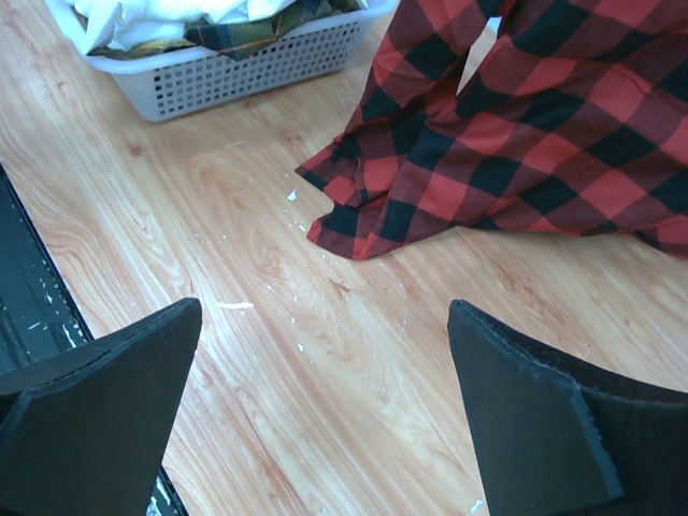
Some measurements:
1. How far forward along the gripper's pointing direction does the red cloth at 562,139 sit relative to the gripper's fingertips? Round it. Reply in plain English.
Ignoring sideways offset, the red cloth at 562,139 is ahead of the fingertips along the approach axis by 0.25 m.
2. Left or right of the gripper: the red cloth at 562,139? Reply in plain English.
Measured against the claw, the red cloth at 562,139 lies right.
